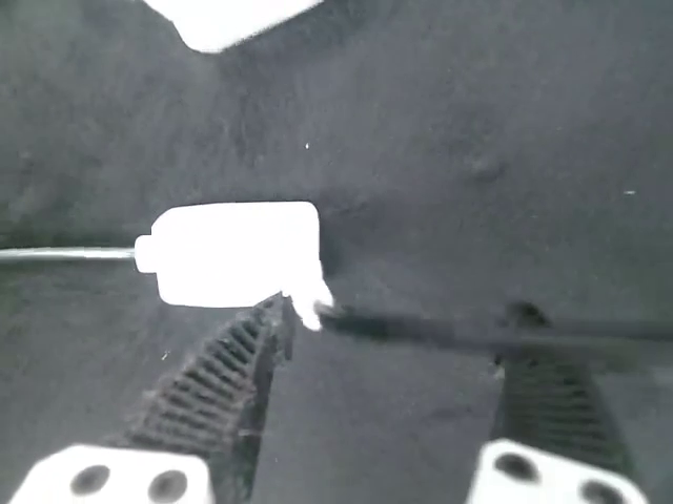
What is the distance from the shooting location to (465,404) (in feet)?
0.588

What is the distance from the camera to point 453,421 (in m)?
0.182

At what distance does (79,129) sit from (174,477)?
0.115m

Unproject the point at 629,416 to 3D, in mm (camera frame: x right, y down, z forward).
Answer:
(108, 63, 181)

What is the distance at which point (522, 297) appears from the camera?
165 millimetres

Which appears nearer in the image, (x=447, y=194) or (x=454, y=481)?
(x=447, y=194)

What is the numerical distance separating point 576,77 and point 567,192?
0.035m

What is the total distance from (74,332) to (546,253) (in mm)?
166

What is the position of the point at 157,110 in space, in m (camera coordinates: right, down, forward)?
(-0.057, -0.043, 0.143)

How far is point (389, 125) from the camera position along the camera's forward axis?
14.4cm

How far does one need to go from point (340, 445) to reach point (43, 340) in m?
0.116

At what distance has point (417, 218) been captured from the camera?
15.5cm

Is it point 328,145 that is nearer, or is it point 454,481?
point 328,145

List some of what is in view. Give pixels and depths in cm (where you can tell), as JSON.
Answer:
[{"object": "low block", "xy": [232, 255], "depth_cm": 14.7}, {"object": "black cable", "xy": [442, 331]}]

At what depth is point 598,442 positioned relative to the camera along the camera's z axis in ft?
0.261

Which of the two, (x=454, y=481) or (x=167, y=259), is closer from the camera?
(x=167, y=259)

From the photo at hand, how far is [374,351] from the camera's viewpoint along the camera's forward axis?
0.563 feet

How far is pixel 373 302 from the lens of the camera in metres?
0.165
